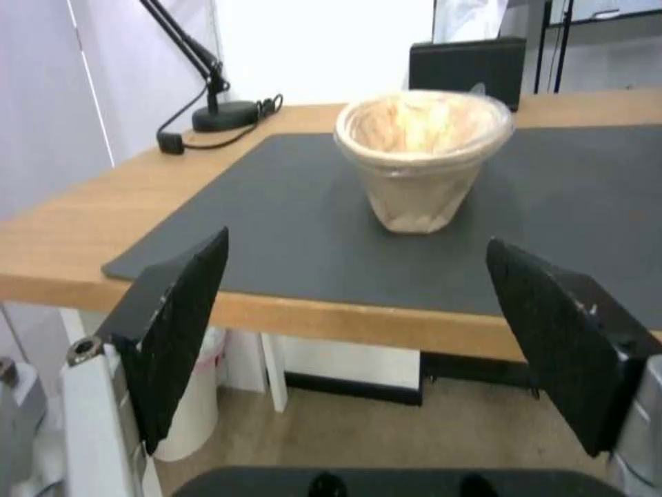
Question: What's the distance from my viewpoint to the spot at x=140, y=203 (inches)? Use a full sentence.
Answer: The estimated depth of the spot at x=140, y=203 from the camera is 16.0 inches.

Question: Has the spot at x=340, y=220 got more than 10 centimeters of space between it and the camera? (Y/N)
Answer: Y

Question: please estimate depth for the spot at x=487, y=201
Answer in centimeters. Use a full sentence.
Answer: The spot at x=487, y=201 lies at roughly 33.0 centimeters from the camera.

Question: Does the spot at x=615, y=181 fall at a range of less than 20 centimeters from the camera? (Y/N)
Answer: N

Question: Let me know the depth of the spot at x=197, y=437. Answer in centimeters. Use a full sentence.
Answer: The camera is separated from the spot at x=197, y=437 by 104.9 centimeters.

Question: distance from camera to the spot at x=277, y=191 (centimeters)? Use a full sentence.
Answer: The camera sees the spot at x=277, y=191 at a depth of 39.8 centimeters.

